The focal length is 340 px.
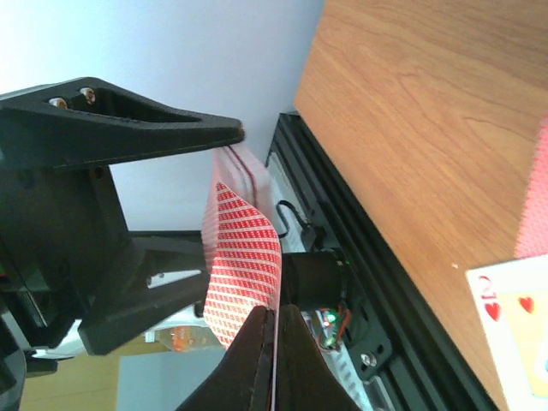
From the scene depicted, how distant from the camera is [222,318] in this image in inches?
4.79

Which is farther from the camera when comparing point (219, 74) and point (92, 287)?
point (219, 74)

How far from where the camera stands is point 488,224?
0.699 ft

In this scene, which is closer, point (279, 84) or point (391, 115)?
point (391, 115)

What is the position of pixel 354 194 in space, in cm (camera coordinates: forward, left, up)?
(35.0, -8.4, 1.1)

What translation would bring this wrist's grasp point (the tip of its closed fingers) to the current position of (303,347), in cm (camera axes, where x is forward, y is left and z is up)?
(-3.2, -0.5, 0.7)

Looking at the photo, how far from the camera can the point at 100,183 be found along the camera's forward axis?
0.164 metres

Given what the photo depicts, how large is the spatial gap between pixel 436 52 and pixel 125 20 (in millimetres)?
369

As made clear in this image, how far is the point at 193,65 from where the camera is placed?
47.5cm

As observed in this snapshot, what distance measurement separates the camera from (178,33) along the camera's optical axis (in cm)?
44.2

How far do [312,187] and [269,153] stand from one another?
0.181 m

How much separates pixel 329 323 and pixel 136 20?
1.433 feet

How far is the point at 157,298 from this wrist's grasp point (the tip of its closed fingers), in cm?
7.4

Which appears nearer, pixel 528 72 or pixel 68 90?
pixel 68 90

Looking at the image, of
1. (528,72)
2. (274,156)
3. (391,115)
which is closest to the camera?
(528,72)

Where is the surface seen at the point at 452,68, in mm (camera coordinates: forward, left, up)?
(241, -129, 99)

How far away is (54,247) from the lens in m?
0.130

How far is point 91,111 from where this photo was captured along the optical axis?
135mm

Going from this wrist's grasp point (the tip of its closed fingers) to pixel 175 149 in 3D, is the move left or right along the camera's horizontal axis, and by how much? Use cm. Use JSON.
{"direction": "left", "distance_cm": 3.6}

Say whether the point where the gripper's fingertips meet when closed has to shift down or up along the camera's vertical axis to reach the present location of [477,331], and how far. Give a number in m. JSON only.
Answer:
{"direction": "down", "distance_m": 0.049}

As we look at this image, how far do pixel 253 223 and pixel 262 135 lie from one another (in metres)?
0.492

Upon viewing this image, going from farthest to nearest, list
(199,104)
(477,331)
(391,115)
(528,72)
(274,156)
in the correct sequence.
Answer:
1. (274,156)
2. (199,104)
3. (391,115)
4. (477,331)
5. (528,72)

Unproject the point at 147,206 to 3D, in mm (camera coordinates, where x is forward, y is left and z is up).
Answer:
(634, 240, -3)

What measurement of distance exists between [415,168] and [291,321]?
23.5cm

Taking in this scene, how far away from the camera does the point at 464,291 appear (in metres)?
0.228

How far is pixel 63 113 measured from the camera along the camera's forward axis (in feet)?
0.357

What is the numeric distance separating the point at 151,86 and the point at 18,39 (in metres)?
0.158
